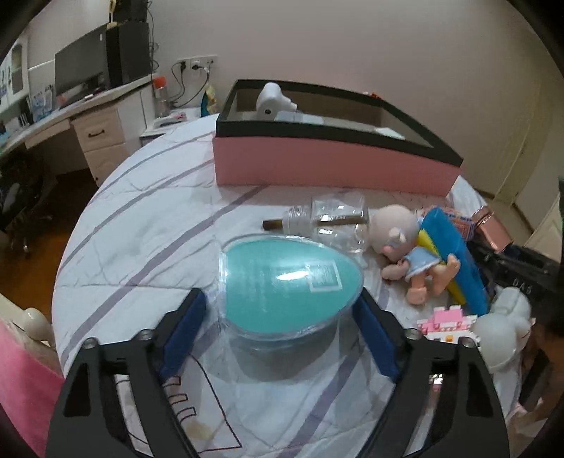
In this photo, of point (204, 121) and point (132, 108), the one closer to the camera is point (204, 121).
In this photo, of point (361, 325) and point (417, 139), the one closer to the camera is point (361, 325).
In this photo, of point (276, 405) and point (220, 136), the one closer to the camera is point (276, 405).
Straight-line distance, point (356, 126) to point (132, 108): 40 inches.
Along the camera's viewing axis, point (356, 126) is 13 inches out.
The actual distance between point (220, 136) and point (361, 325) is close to 6 inches.
